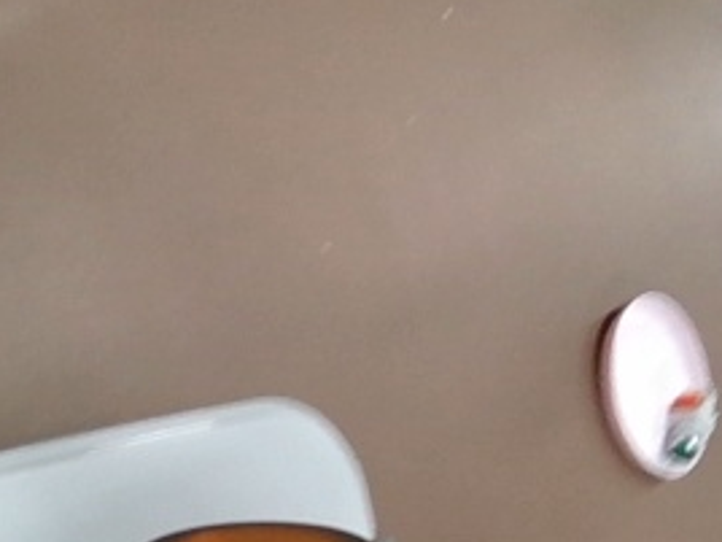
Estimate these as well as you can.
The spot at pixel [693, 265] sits 117.8cm from the camera.
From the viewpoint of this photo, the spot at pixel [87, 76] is 66.9cm away.
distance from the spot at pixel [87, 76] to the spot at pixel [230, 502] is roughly 31.7cm
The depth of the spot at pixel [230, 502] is 48.2cm.
